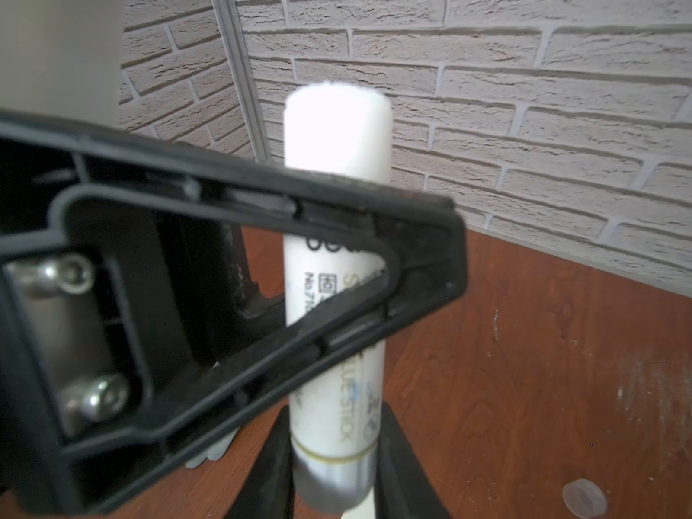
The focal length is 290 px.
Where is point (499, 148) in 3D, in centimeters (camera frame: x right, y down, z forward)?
(26.0, -17.9, 50.6)

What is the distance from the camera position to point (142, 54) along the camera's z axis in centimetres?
52.2

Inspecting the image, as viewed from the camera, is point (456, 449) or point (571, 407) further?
point (571, 407)

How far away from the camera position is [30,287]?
0.137 feet

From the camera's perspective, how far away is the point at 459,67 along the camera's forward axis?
46.7 centimetres

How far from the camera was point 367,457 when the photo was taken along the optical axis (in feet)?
0.230

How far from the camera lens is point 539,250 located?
1.743ft

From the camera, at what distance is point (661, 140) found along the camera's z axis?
39.9 centimetres

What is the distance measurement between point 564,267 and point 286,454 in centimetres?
57.5

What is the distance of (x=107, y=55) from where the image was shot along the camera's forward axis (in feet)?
0.259

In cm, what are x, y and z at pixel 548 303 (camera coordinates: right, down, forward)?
(30.5, 6.1, 45.7)

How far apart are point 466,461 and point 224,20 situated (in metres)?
0.849

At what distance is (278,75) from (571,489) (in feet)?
2.644

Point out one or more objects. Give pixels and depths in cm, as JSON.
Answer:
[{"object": "stick", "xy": [338, 134], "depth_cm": 5.4}]

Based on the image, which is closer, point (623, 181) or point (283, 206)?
point (283, 206)

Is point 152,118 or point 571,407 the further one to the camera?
point 152,118

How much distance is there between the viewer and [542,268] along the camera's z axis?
0.504 metres

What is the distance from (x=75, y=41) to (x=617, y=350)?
0.565 m
